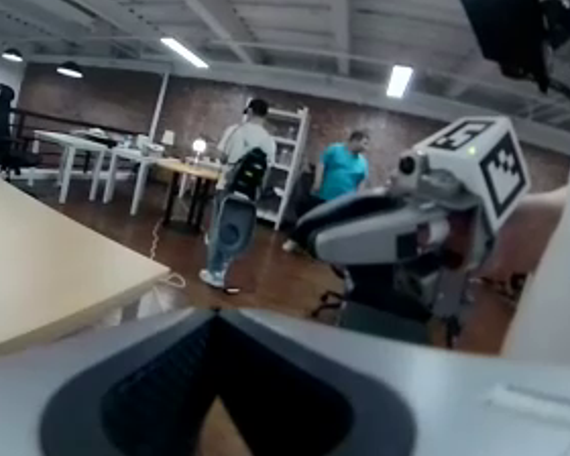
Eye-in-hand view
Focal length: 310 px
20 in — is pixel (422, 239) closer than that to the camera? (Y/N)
Y

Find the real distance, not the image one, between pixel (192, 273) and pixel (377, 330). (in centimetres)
I'd say 166 cm.

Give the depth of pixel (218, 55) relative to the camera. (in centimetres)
460 cm, roughly.

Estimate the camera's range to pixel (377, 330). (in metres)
Its depth is about 1.49 m.

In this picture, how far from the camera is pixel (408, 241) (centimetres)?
23 cm.

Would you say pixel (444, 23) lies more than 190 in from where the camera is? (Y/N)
N

